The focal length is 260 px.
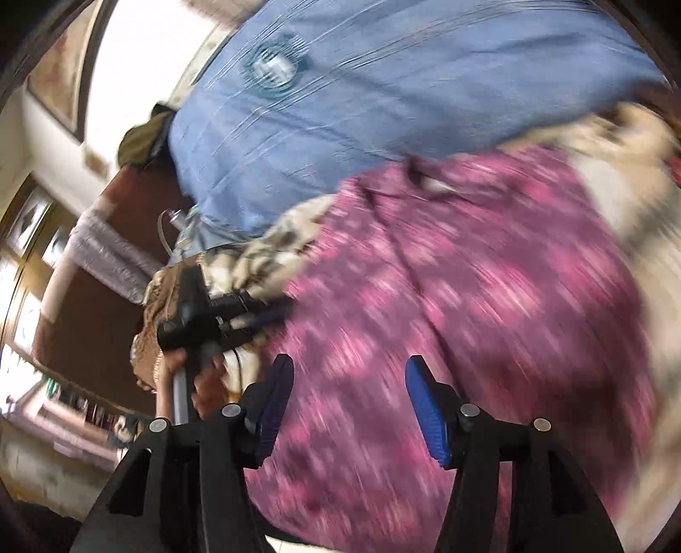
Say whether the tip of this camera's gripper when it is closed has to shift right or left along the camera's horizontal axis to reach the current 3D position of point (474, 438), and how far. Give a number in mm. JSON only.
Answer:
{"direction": "right", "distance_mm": 38}

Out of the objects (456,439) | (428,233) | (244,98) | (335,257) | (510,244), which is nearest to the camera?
(456,439)

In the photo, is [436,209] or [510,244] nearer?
[510,244]

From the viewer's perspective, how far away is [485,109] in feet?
0.77

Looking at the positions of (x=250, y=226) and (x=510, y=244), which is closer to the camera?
(x=510, y=244)

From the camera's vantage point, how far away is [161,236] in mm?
663

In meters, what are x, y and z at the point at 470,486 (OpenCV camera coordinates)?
(0.032, 0.050, 0.046)

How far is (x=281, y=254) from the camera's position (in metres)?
0.43

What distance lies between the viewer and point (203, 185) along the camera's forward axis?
583 mm

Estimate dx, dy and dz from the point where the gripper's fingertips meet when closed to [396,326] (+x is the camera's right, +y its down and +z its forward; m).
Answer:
(0.043, -0.005, 0.091)

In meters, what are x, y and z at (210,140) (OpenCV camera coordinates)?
(-0.324, -0.357, 0.487)

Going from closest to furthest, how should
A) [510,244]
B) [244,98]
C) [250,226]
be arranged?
1. [510,244]
2. [244,98]
3. [250,226]

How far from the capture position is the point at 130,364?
58.4 centimetres

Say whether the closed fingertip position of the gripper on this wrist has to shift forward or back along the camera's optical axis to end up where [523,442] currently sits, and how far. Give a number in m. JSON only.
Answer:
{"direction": "back", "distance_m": 0.071}

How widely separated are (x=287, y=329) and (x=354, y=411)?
0.468ft

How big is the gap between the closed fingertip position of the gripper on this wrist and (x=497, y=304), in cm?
11.4

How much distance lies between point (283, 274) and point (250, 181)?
271 mm

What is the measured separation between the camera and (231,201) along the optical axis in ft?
1.88

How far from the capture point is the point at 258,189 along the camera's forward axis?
0.52 metres

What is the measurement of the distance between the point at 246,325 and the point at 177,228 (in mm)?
633

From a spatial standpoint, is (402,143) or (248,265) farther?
(248,265)

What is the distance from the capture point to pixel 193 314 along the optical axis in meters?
0.23

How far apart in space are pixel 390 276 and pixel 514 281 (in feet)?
0.40

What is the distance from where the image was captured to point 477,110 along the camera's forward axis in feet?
0.80

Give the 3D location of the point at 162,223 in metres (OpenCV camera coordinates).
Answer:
(-0.587, -0.212, 0.668)

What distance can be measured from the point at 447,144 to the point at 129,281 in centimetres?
86.6

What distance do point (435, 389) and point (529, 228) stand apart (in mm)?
160
